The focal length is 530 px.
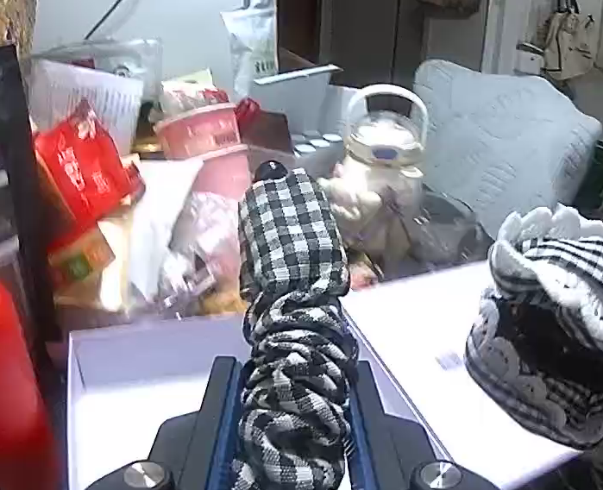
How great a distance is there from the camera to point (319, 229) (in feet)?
0.42

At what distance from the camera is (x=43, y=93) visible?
1.723 feet

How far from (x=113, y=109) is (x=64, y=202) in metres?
0.20

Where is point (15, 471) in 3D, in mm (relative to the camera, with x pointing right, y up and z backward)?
(-169, -136, -261)

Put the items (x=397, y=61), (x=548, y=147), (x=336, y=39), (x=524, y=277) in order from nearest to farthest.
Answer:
1. (x=524, y=277)
2. (x=548, y=147)
3. (x=397, y=61)
4. (x=336, y=39)

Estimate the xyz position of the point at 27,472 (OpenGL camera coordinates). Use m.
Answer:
(-0.167, -0.140, -0.272)

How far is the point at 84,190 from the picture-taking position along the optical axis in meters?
0.48

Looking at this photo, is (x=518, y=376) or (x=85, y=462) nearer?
(x=518, y=376)

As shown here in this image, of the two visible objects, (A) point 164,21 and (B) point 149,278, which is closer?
(B) point 149,278

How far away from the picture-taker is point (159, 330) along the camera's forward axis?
0.40 metres

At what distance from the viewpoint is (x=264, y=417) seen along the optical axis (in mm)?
96

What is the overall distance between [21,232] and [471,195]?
665 mm

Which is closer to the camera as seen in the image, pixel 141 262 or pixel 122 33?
pixel 141 262

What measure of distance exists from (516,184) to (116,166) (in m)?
0.55

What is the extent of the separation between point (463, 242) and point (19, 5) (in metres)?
0.60

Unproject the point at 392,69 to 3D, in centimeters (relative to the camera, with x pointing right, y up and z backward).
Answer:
(57.8, 110.8, -319.6)

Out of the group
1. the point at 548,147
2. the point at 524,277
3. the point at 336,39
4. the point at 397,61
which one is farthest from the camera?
the point at 336,39

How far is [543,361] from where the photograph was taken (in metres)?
0.12

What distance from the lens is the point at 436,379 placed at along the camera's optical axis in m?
0.35

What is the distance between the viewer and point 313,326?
0.11 m

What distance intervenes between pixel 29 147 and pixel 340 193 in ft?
1.15

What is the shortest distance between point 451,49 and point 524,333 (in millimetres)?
2442

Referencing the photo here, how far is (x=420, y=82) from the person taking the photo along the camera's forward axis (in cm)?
93.7
